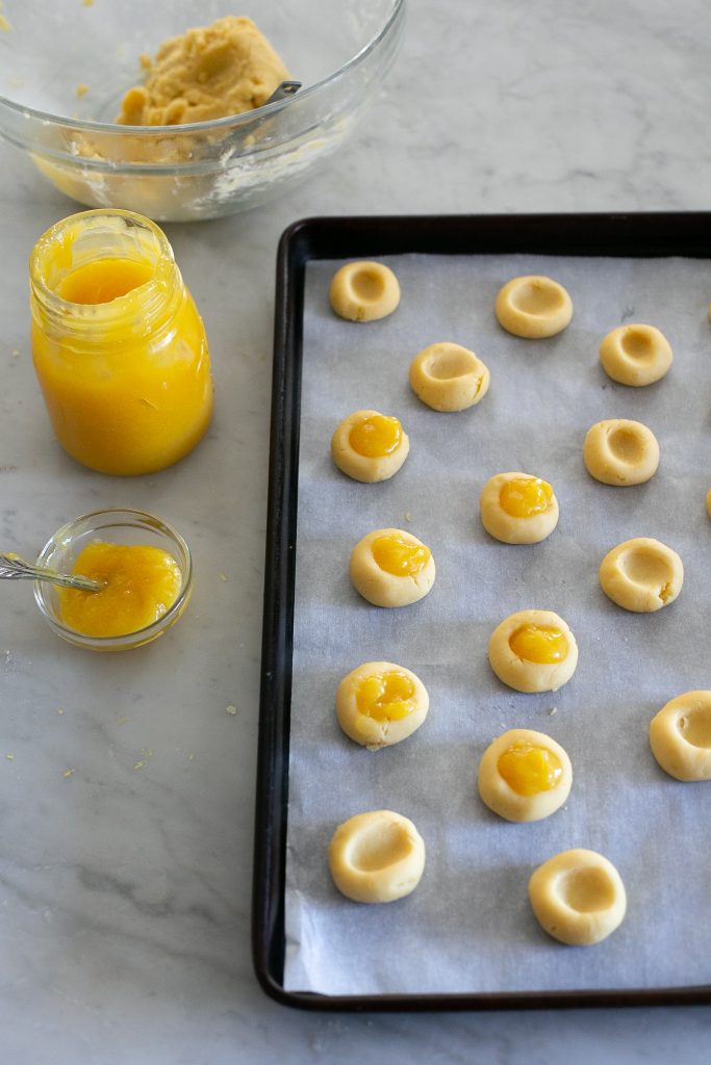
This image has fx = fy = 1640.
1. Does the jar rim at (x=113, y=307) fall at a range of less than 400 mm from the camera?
No.
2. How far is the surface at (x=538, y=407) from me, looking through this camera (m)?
0.829 m.
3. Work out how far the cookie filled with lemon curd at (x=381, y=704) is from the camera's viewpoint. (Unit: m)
0.718 m.
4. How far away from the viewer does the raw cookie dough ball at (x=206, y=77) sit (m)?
0.883 m.
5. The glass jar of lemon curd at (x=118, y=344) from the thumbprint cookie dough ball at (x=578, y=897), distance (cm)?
31.8 cm.
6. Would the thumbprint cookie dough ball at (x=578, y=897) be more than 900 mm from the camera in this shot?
No.
